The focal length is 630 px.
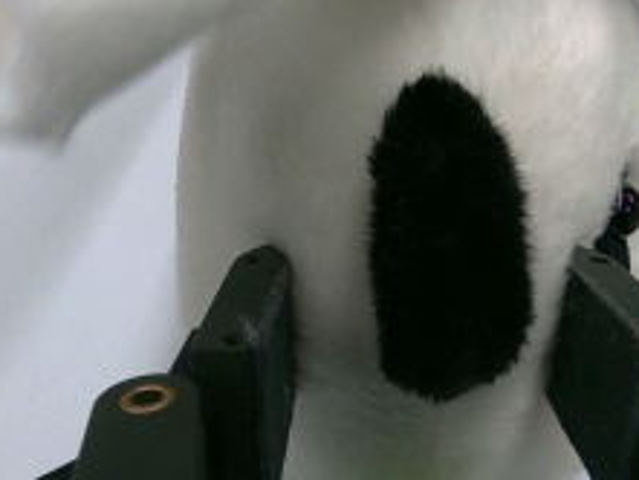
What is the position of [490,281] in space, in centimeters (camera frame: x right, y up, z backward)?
(2.3, -0.6, -8.4)

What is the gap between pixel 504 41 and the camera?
0.08 meters

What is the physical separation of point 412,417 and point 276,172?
0.136 ft

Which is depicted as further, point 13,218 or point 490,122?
point 13,218

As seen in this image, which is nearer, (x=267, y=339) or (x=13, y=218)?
(x=267, y=339)

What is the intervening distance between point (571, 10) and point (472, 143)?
0.02 m

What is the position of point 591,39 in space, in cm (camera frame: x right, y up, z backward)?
(3.6, 2.7, -8.2)

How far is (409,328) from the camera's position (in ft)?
0.29

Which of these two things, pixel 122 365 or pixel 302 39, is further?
pixel 122 365

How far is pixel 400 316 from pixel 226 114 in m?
0.04

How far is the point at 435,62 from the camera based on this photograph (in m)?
0.08

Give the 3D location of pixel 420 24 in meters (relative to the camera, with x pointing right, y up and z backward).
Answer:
(0.013, 0.027, -0.078)

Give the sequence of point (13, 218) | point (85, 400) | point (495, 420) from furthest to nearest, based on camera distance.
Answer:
point (13, 218), point (85, 400), point (495, 420)

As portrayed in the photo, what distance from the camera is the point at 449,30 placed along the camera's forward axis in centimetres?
7.8

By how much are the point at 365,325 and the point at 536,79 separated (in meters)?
0.04

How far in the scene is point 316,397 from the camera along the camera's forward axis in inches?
3.85

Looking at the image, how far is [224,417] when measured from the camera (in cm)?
7.2

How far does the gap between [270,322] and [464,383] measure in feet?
0.10

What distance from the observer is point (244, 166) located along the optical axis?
0.10 meters

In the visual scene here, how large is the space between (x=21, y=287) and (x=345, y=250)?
19.3 centimetres

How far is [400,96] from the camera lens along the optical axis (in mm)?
80

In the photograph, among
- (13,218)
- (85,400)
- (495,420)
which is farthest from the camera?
(13,218)

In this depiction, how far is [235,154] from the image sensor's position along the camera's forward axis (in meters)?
0.10
